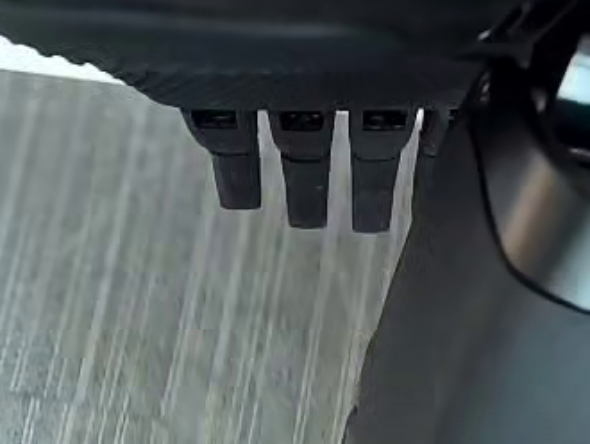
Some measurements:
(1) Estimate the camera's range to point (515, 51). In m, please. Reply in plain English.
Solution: In this image, the depth of point (515, 51) is roughly 0.059 meters.
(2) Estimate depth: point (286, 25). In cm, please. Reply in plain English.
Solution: Measured from the camera, point (286, 25) is 6.0 centimeters away.
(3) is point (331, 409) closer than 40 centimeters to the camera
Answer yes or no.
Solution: no
